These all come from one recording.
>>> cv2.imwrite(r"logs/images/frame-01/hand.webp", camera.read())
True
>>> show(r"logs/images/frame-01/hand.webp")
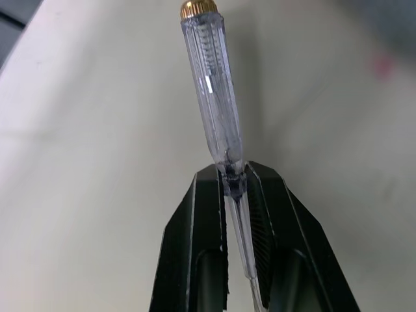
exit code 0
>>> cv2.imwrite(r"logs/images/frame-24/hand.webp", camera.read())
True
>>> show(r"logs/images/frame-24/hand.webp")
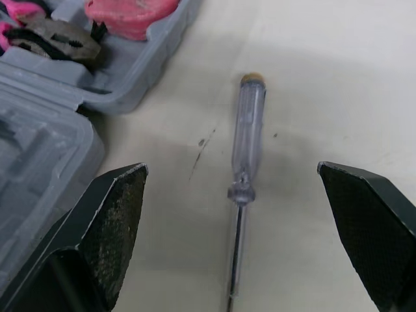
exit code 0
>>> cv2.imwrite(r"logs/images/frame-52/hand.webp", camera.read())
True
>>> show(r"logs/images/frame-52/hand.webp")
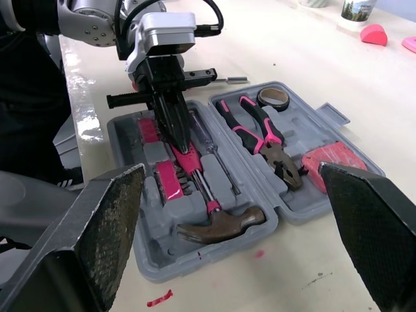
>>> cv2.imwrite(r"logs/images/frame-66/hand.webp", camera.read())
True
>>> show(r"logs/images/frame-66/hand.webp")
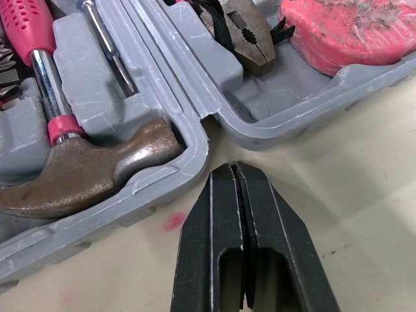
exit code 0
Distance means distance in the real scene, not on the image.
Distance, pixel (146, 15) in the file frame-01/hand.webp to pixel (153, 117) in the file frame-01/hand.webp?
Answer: ~3.8 cm
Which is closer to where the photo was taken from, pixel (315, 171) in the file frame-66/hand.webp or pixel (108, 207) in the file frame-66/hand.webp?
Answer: Pixel (108, 207) in the file frame-66/hand.webp
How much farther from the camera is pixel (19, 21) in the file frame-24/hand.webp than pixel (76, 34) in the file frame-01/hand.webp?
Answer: 5.0 cm
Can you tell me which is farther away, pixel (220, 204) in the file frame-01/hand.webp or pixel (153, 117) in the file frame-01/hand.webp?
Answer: Pixel (153, 117) in the file frame-01/hand.webp
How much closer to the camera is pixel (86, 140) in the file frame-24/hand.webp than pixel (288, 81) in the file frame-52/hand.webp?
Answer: 28.3 cm
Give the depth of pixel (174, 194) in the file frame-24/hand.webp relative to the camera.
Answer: ~12.5 cm
